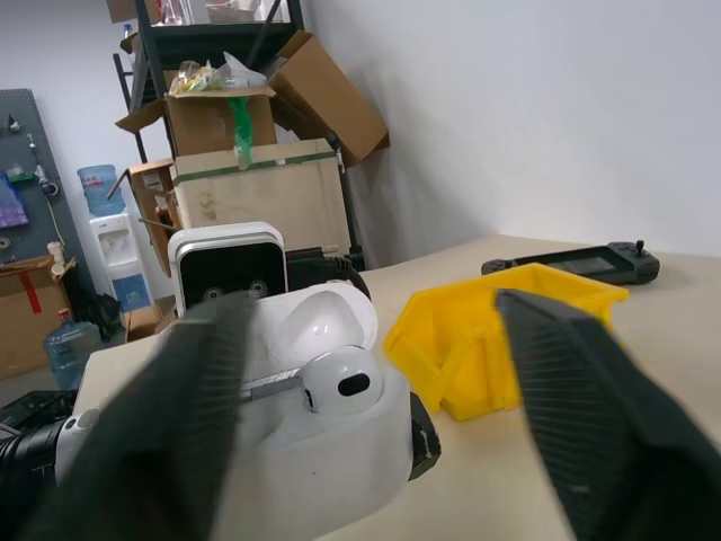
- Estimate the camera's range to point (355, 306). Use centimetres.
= 15.8
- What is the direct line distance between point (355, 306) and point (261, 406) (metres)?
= 0.066
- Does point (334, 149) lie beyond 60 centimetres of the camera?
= yes
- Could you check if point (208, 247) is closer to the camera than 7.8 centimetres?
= no
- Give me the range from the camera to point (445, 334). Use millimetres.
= 451
